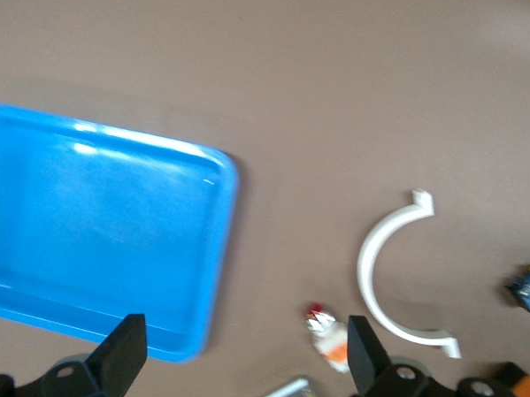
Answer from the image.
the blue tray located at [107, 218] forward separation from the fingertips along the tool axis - 10.8 in
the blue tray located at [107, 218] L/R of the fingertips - Left
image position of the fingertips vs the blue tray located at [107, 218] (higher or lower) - Lower
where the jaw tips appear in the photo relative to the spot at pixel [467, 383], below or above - Above
